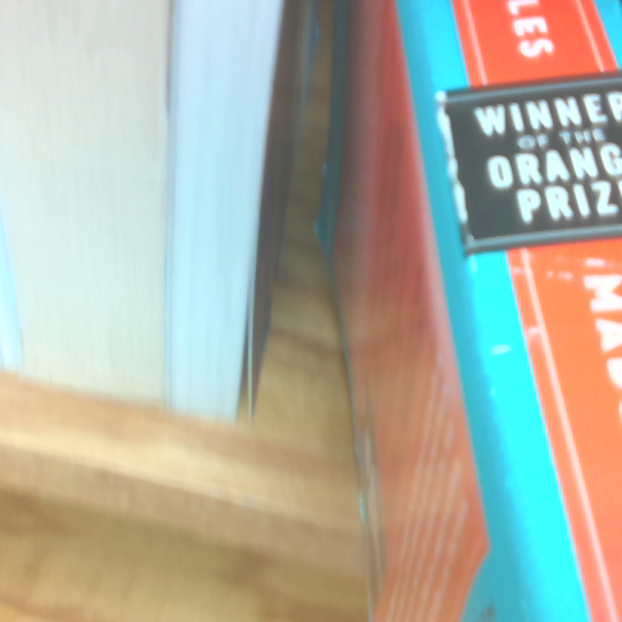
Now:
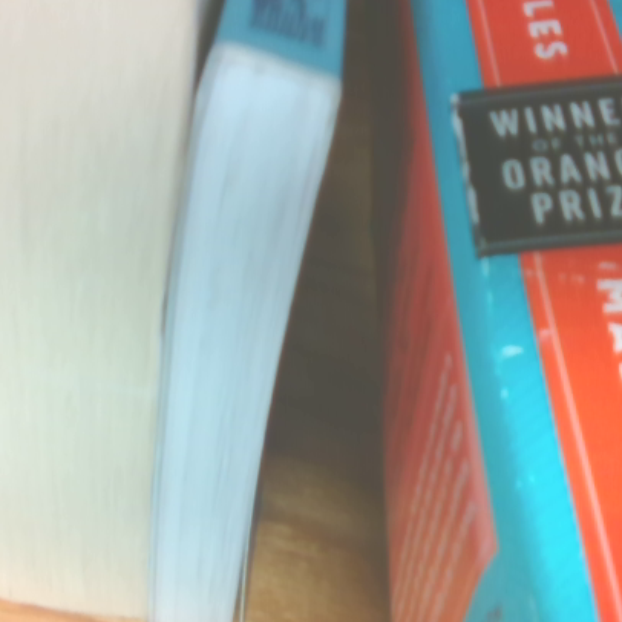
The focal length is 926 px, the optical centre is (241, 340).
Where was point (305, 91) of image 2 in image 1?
out of view
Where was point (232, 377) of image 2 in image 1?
[226, 154]
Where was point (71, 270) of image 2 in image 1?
[91, 53]
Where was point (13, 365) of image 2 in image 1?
[46, 148]
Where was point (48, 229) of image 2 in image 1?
[71, 13]
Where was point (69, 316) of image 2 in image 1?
[91, 98]
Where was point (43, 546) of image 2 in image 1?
[76, 329]
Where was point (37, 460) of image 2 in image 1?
[69, 242]
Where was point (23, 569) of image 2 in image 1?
[60, 353]
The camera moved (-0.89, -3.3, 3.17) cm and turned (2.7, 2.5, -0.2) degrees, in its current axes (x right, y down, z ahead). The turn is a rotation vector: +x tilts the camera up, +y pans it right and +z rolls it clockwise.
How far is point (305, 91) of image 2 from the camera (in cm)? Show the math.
Same point in image 1: out of view, so can't triangulate
Depth by eye ≈ 11.3 cm
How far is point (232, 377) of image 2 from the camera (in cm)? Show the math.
Same point in image 1: (226, 154)
Lens distortion: small
Without the rotation = (226, 154) rotated by (-2.7, -2.5, 0.2) degrees = (186, 199)
Shift in y = 199 - 377 = -178 px
Pixels from centre = 199 - 340 = -141 px
Depth = (focal length × move down - pixels from centre × move ahead) / shift = (926 × (-3.3) - (-141) × 3.17) / (-178) = (-3055.8 - (-446.97)) / (-178) = -2608.83 / (-178) = 14.7 cm
